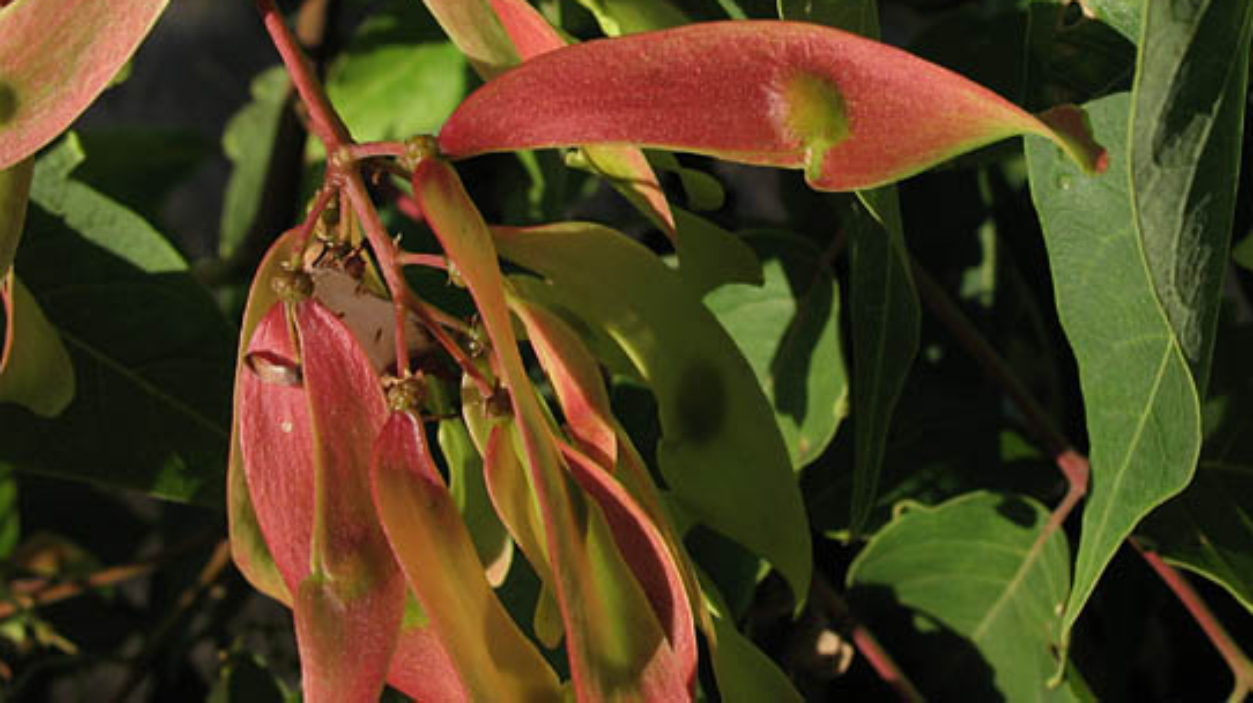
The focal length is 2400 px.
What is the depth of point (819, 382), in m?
0.227
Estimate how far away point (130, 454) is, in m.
0.207
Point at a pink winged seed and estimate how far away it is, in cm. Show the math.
Position in the image: (754, 105)
Opposite edges: (477, 91), (1087, 123)
Span in the image = √((1087 - 477)² + (123 - 91)²) = 611 px
Real span ≈ 4.0 cm
Depth = focal length · real span / span in the image = 2400 · 4.0 / 611 = 15.7 cm
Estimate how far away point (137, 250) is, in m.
0.213
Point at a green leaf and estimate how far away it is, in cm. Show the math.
Position in the image: (1113, 348)
Opposite edges: (1071, 625), (1090, 107)
Span in the image = √((1090 - 1071)² + (625 - 107)²) = 518 px
Real span ≈ 3.9 cm
Depth = focal length · real span / span in the image = 2400 · 3.9 / 518 = 18.1 cm
